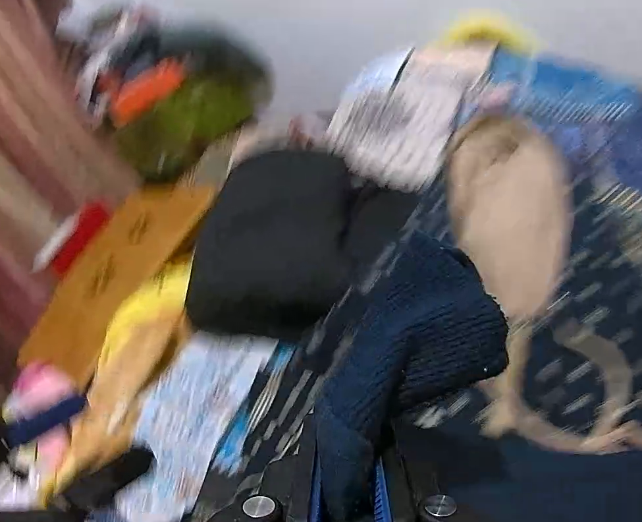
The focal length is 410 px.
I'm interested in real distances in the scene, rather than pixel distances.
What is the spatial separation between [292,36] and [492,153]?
53.14 inches

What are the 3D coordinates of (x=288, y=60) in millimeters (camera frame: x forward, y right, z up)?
(1543, -139, 834)

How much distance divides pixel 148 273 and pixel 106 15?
5.243 ft

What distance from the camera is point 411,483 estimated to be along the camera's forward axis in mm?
77

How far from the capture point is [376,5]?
1.24 m

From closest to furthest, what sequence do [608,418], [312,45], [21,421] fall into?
[21,421]
[608,418]
[312,45]

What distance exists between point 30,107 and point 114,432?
1.63 meters

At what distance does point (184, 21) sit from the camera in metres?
1.54

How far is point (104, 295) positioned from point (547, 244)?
74.4 cm

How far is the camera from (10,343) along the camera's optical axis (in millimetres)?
1268

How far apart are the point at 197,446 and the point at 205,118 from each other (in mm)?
1413

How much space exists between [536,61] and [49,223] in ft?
5.66

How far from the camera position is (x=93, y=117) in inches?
58.30

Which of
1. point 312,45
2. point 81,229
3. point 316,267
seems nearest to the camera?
point 316,267

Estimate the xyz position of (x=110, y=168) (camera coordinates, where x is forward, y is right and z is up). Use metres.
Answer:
(1.606, -0.922, 0.440)

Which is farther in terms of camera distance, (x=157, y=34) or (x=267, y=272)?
(x=157, y=34)

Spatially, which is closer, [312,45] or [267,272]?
[267,272]

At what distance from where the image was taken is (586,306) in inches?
9.90

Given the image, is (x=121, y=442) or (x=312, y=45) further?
(x=312, y=45)

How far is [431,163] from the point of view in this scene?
51.1 cm

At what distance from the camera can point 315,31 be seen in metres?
1.41

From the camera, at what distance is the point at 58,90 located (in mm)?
1394

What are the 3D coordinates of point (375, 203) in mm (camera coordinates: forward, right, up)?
(501, 67, 72)
